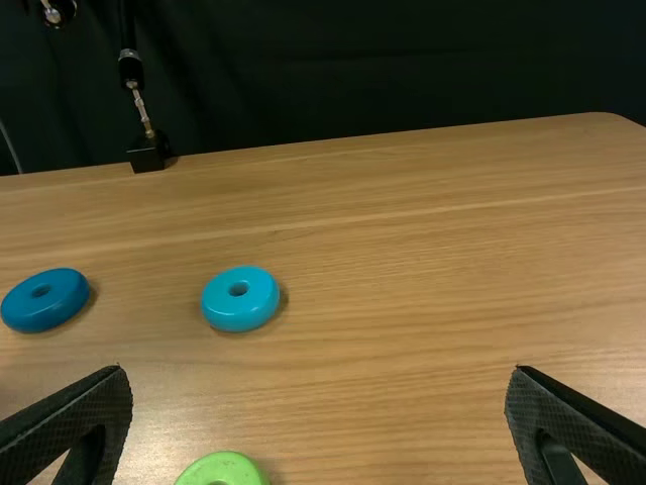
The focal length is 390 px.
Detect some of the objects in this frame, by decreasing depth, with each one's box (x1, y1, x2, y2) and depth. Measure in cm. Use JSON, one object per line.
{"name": "light blue ring", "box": [0, 268, 90, 332], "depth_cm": 32.8}
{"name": "light blue ring", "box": [201, 266, 280, 332], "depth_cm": 30.5}

